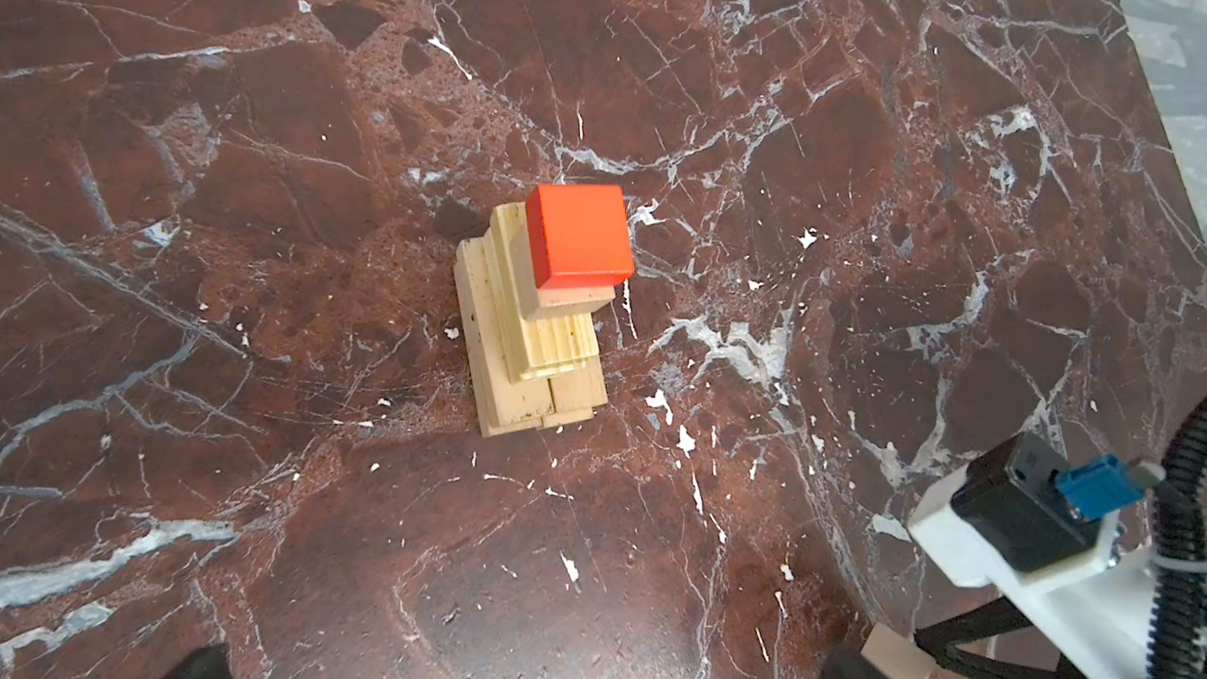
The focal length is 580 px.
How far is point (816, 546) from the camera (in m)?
0.305
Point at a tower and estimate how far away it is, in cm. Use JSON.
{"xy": [536, 341], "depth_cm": 21.7}
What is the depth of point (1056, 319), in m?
0.398
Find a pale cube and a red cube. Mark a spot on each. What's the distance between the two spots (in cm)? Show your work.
Pale cube: at (568, 299), depth ≈ 20.1 cm
Red cube: at (579, 237), depth ≈ 19.1 cm
Difference across the image ≈ 1.8 cm
Depth difference = 20.1 − 19.1 = 1.0 cm
Distance = √(difference across the image² + depth difference²) = √(1.8² + 1.0²) = 2.1 cm
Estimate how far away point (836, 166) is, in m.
0.360
